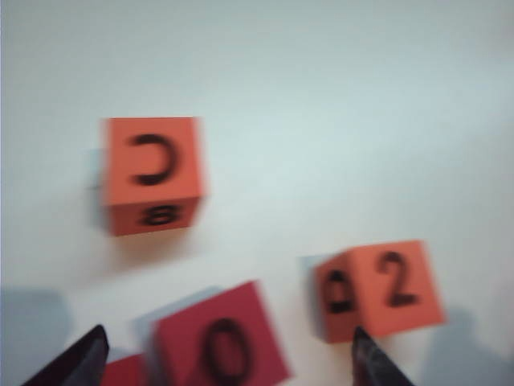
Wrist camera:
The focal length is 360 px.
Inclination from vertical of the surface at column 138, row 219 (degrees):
2°
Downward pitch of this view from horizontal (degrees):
63°
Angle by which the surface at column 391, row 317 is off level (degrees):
2°
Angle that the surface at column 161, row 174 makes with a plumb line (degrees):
88°
